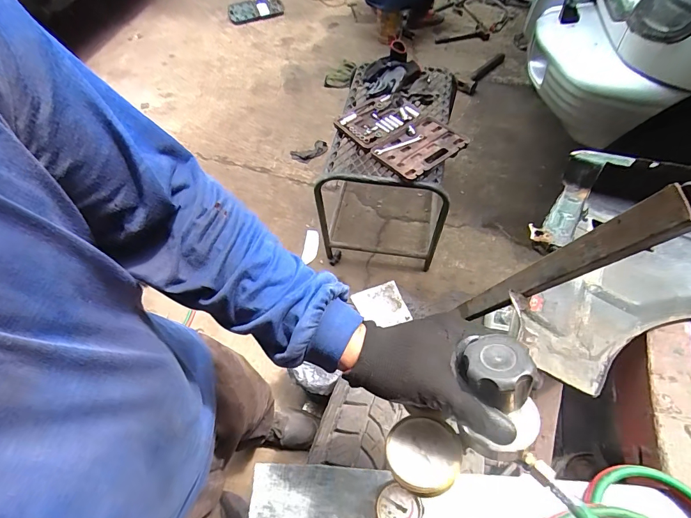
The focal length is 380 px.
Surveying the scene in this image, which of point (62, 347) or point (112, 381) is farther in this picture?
point (112, 381)

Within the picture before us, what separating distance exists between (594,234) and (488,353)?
241 millimetres

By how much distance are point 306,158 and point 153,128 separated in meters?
1.75

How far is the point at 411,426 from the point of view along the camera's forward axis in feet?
1.24

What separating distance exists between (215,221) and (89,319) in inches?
4.94

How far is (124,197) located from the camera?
306mm

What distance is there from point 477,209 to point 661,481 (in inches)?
56.50

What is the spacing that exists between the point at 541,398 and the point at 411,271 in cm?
88.4

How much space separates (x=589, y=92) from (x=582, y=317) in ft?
2.75

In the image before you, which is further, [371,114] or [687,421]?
[371,114]

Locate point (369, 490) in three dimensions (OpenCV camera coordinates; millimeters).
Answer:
(34, 327, 528)

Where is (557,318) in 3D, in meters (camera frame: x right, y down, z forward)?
(0.377, 0.105, 0.660)

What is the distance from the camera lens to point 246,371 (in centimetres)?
73.5

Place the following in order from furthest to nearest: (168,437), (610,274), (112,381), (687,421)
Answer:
1. (610,274)
2. (687,421)
3. (168,437)
4. (112,381)

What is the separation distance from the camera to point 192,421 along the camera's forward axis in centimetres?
37.7

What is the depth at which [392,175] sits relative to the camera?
1.21m

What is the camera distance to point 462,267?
1632 mm

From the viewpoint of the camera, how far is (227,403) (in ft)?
2.01

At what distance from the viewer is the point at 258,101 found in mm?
2358

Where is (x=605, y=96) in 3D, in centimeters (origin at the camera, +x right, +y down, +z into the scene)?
(78.8, -49.5, 113.0)

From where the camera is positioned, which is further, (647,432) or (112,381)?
(647,432)

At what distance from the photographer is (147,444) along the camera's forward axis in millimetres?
300

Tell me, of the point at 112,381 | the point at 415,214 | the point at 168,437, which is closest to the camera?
the point at 112,381
